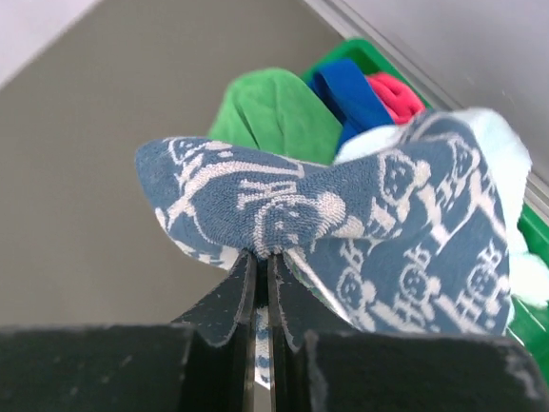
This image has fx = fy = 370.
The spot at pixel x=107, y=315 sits 45 centimeters from the camera.
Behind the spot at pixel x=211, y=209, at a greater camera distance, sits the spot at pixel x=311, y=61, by 32 centimeters.
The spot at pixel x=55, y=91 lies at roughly 53 centimeters from the camera.
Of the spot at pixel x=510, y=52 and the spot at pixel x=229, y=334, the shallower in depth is the spot at pixel x=229, y=334.
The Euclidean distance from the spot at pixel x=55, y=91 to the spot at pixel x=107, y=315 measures 33 centimeters.
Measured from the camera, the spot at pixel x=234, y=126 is 37 centimeters away.
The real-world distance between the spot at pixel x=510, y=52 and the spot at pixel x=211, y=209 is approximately 34 centimeters.
